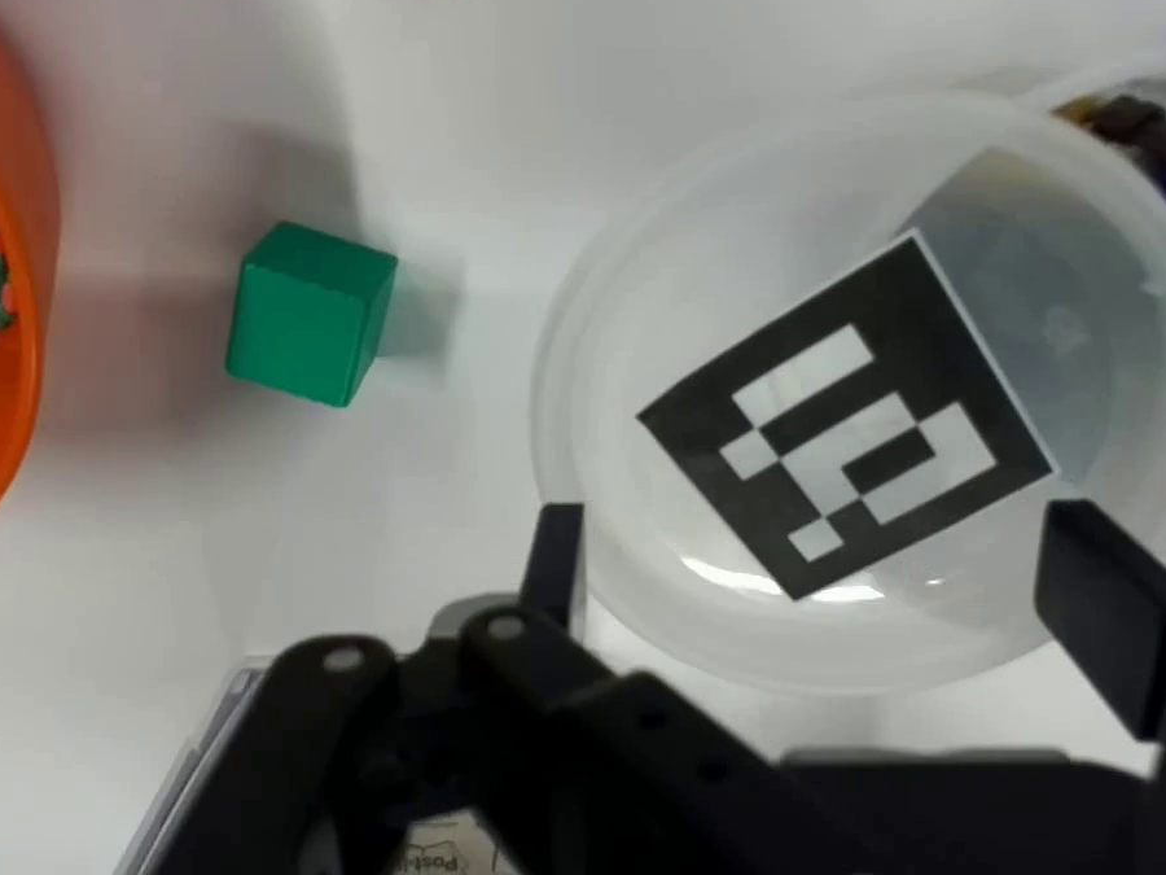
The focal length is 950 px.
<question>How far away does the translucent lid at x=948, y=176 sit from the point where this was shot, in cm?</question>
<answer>15.6 centimetres</answer>
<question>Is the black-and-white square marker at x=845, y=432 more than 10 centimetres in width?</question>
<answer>no</answer>
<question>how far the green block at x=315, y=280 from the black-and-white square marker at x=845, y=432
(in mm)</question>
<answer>120 millimetres</answer>
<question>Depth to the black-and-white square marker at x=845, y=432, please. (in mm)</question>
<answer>179 millimetres</answer>
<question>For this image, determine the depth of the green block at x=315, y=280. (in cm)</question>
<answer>21.1 centimetres</answer>
